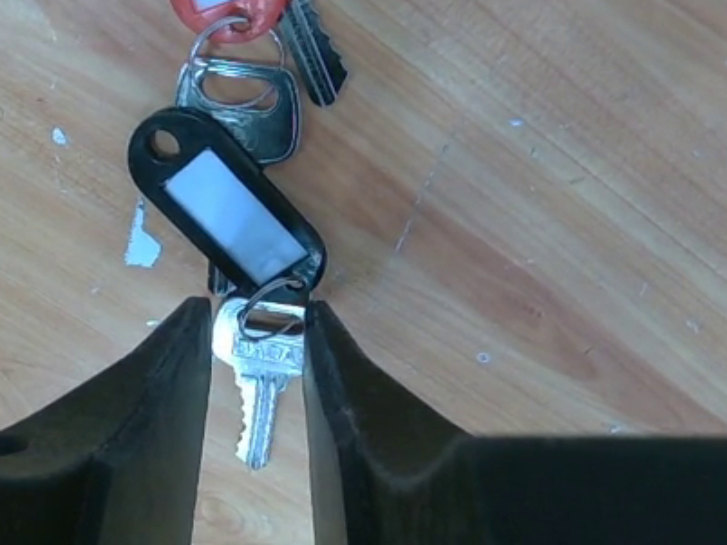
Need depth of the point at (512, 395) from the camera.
Approximately 6.8 inches.

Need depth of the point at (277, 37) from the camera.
Approximately 4.9 inches.

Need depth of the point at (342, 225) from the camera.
Approximately 5.8 inches.

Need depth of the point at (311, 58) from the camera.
Approximately 4.9 inches.

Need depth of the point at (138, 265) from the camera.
Approximately 5.9 inches.

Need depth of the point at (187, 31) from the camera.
Approximately 4.9 inches.

